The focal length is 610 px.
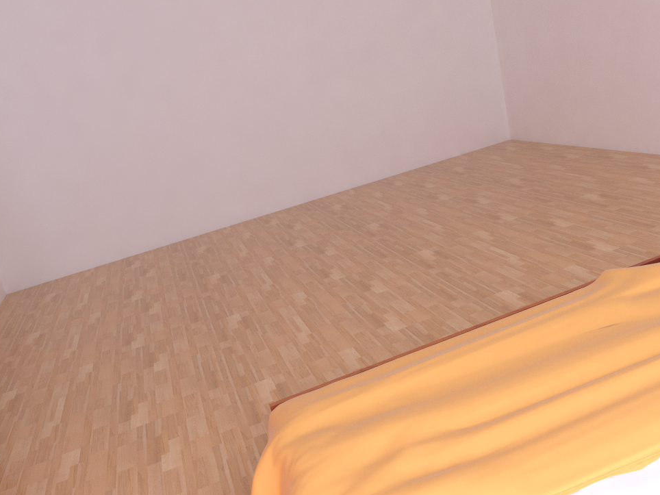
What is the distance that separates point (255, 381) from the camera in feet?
8.17

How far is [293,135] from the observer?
5.20 meters

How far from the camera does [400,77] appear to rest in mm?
5374

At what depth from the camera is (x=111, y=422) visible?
245 cm

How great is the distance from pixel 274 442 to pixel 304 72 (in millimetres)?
4096

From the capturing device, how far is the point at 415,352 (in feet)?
5.86

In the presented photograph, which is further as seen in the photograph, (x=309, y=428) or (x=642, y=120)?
(x=642, y=120)

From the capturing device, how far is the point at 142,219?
16.3ft

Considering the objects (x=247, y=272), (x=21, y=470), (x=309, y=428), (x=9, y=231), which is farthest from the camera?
(x=9, y=231)

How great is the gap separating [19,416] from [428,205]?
2.87 metres

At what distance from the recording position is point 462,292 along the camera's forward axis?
9.32ft

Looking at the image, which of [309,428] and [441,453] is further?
[309,428]

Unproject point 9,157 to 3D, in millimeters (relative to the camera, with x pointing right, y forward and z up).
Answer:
(-2409, 4567, 675)

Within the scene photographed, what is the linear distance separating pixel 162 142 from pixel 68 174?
756 millimetres

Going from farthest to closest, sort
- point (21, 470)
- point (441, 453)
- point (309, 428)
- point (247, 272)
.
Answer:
point (247, 272)
point (21, 470)
point (309, 428)
point (441, 453)

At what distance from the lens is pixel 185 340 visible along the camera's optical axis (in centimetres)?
306

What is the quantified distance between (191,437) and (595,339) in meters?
1.42

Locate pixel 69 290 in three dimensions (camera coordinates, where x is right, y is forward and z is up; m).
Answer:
(-1.91, 4.45, -0.32)

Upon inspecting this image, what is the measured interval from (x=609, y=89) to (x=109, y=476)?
4.16 m

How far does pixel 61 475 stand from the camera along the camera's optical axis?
7.13 feet

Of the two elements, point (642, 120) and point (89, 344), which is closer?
point (89, 344)

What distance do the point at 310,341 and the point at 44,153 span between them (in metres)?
3.05

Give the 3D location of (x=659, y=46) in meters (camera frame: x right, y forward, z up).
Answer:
(2.13, 3.93, 1.30)
